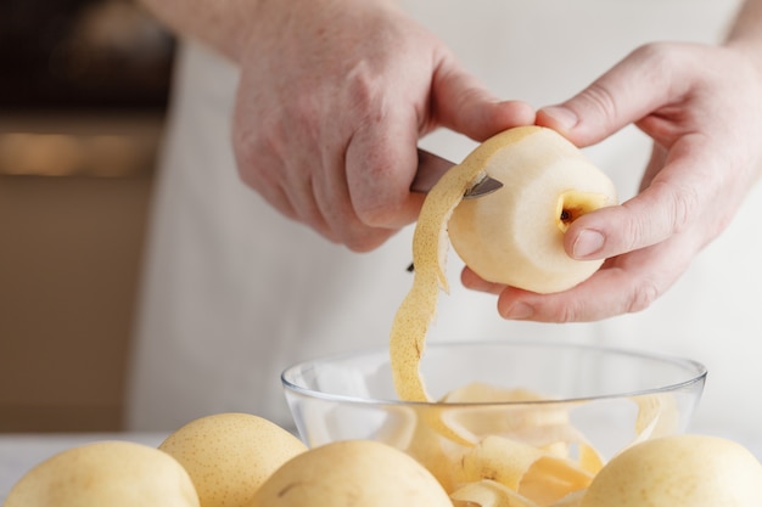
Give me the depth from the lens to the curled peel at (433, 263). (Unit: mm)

approximately 856 millimetres

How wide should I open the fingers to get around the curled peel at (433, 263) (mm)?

approximately 16 millimetres

